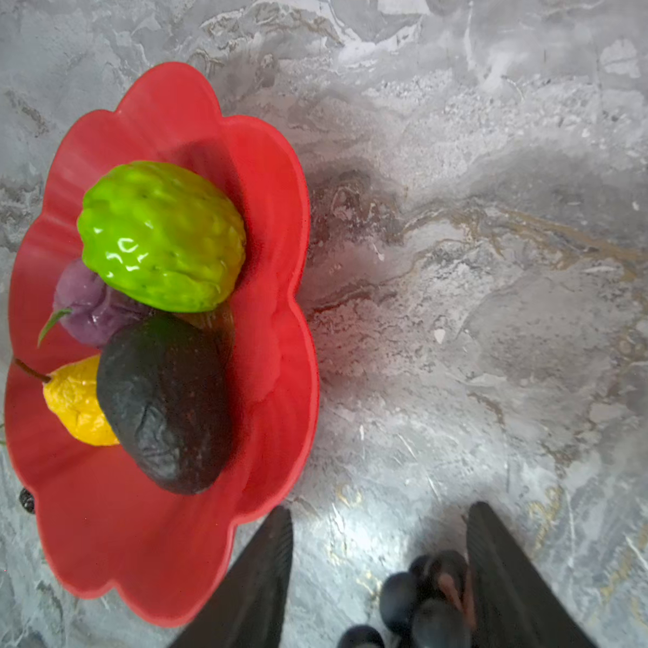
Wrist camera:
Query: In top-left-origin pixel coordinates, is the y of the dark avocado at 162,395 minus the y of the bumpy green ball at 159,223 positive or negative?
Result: positive
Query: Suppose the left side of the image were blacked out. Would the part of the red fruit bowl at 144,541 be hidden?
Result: yes
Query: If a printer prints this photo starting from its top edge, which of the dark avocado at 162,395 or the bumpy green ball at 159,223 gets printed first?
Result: the bumpy green ball
